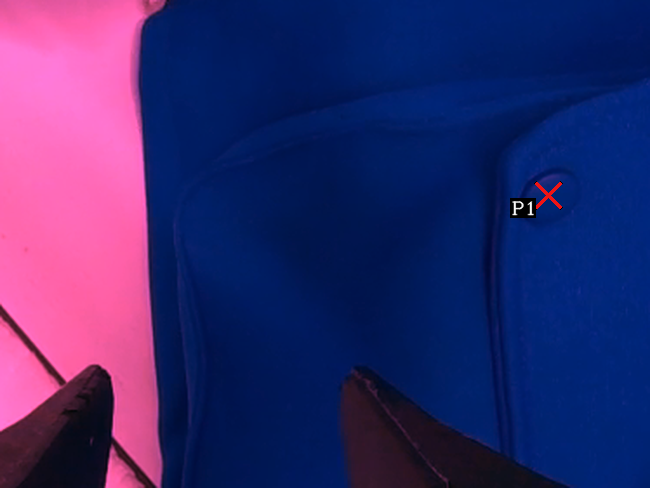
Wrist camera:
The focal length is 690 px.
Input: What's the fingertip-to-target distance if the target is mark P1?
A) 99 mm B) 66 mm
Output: A)
